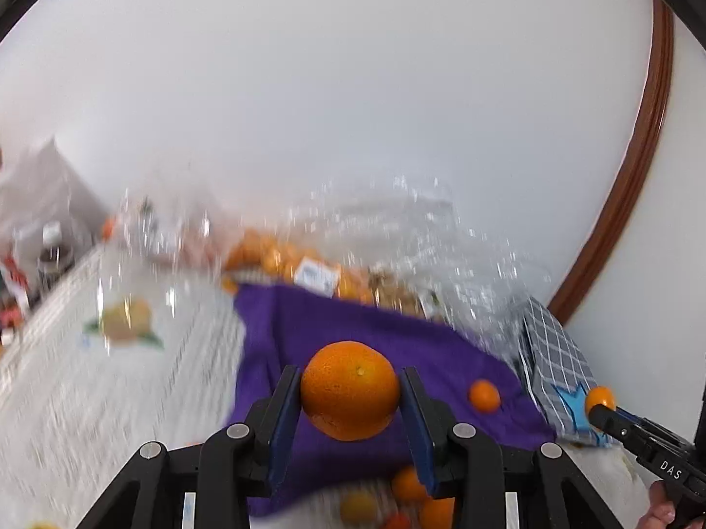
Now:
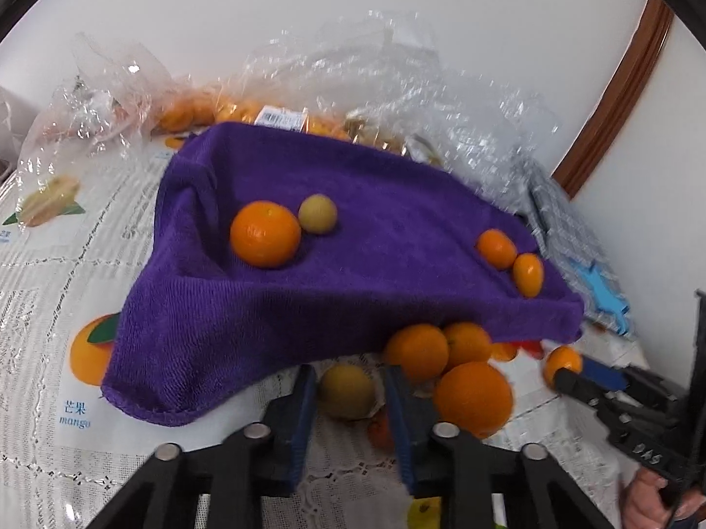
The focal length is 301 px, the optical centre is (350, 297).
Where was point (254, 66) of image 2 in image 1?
[296, 217]
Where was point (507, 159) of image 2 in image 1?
[503, 307]
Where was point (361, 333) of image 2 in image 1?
[378, 472]
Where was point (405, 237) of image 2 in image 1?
hidden
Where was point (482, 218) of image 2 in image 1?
[477, 366]
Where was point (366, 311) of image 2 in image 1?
[382, 460]
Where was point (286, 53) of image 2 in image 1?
[324, 206]
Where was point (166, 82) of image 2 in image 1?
[222, 220]
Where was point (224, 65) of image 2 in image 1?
[270, 208]
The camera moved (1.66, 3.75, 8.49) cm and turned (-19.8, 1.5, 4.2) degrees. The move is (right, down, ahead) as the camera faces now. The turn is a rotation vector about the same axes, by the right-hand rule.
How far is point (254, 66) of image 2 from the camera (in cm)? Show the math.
In image 1: (296, 217)
Lens distortion: too large to triangulate
Estimated depth ≈ 28.2 cm
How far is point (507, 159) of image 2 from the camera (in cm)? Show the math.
In image 1: (503, 307)
Lens distortion: too large to triangulate
Estimated depth ≈ 33.6 cm
